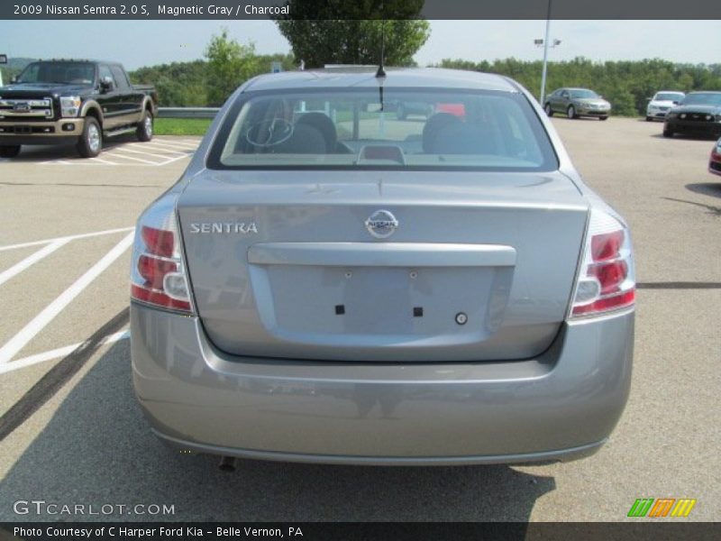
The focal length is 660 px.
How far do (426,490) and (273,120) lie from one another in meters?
1.87

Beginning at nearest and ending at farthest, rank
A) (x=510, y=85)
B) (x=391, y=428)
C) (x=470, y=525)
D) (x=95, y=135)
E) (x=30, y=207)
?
1. (x=391, y=428)
2. (x=470, y=525)
3. (x=510, y=85)
4. (x=30, y=207)
5. (x=95, y=135)

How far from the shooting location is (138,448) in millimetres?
3076

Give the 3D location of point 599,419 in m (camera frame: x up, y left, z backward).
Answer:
(-0.52, -0.84, -2.33)

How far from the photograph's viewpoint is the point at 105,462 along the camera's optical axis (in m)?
2.96

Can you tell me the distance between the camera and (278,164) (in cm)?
275

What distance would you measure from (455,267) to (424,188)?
1.07ft

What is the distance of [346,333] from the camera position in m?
2.27

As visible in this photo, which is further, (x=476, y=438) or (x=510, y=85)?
(x=510, y=85)

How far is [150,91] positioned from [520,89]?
1725cm

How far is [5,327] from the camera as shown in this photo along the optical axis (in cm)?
461

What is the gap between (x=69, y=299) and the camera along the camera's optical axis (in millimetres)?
5188

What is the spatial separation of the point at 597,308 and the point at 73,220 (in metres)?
7.31

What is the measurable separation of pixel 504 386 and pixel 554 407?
196 millimetres

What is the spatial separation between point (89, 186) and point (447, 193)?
9.92m

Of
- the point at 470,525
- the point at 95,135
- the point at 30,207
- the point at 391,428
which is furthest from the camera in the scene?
the point at 95,135

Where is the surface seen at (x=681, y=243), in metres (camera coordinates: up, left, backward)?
(0.29, -3.56, -7.36)

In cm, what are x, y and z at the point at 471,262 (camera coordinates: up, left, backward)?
(3, -37, -221)

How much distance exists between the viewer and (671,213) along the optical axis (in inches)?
364

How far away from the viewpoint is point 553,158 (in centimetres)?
291

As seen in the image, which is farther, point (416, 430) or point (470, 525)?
point (470, 525)

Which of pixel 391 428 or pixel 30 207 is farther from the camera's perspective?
pixel 30 207

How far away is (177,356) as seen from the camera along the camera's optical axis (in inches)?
90.0
